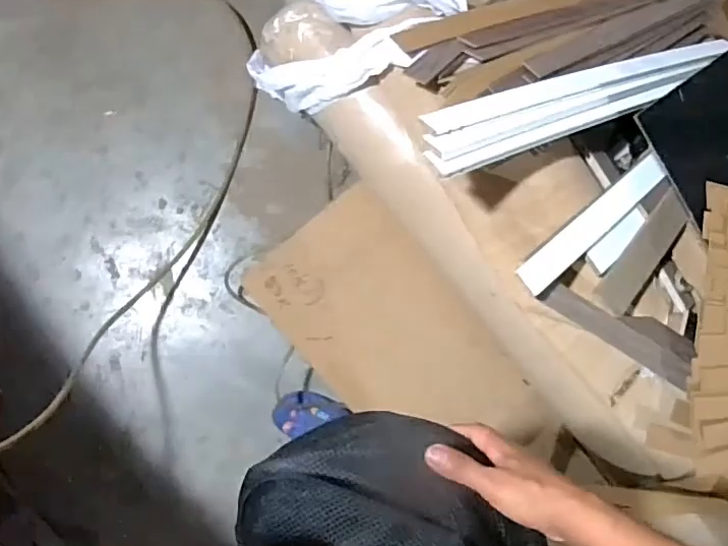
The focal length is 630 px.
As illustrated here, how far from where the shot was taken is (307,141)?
1.288 meters

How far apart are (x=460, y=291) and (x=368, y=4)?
1.734 ft

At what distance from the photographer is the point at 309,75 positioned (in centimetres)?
104.9

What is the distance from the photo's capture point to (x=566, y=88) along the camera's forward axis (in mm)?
891

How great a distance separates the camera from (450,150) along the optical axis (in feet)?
2.662

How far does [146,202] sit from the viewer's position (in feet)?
4.278

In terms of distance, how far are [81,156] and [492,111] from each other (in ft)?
3.152

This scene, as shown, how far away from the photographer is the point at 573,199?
96.7 centimetres

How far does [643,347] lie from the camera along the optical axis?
0.909 metres

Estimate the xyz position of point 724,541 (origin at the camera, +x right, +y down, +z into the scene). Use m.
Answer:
(0.669, 0.502, 0.958)

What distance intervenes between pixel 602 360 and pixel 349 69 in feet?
2.113

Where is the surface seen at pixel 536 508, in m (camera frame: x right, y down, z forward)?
(0.117, 0.163, 0.401)

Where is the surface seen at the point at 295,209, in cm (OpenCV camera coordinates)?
(-14.5, -13.2, 130.4)

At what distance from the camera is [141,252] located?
127.7 centimetres

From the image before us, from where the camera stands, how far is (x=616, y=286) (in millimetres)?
922
